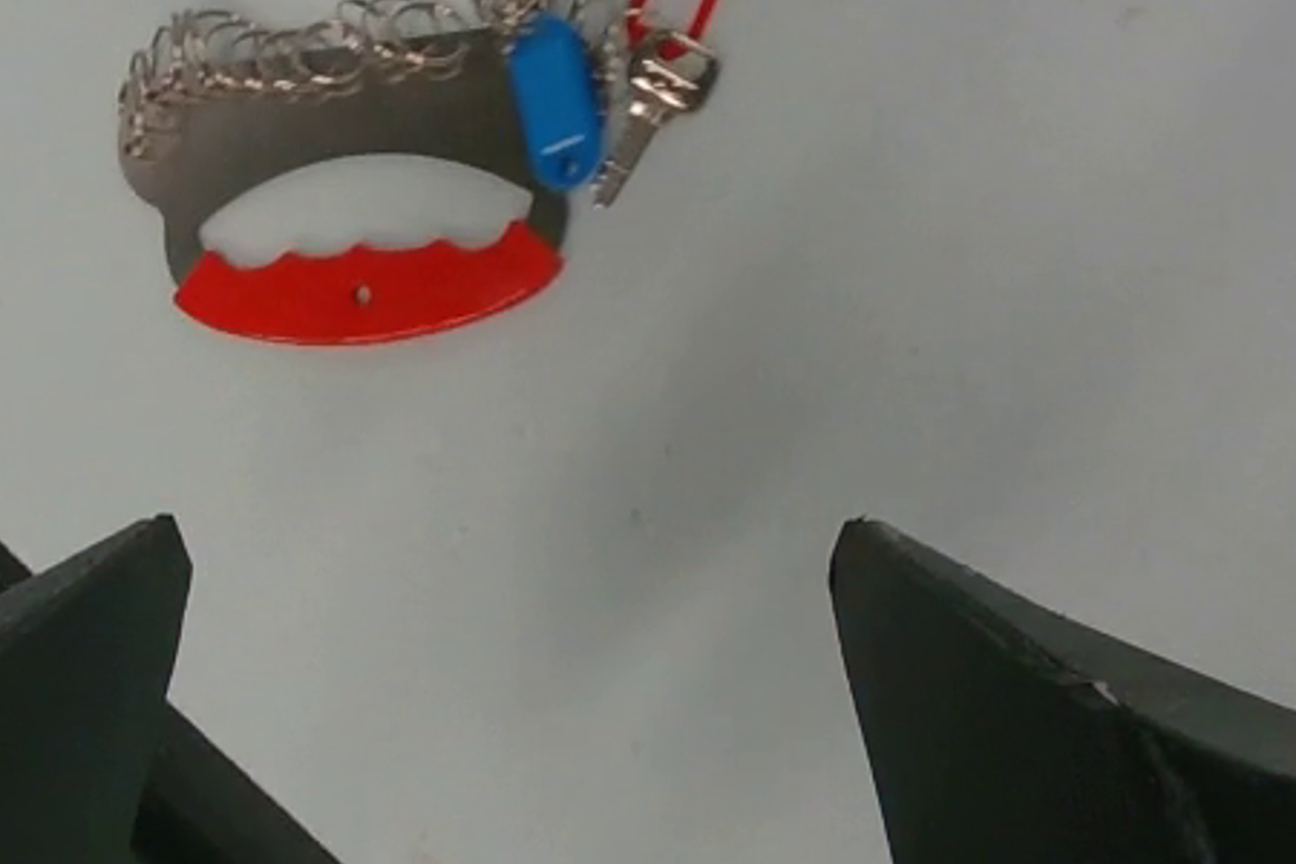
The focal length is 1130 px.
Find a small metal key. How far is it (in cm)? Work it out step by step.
Pixel: (666, 93)
Endpoints: (630, 177), (686, 35)
Size in pixels = sqrt((686 - 630)^2 + (177 - 35)^2) = 153 px
Real size: about 4.3 cm
Depth = focal length * real size / size in pixels = 1130 * 4.3 / 153 = 31.8 cm
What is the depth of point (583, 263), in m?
0.328
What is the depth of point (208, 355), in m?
0.349
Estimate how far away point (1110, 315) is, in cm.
30.0
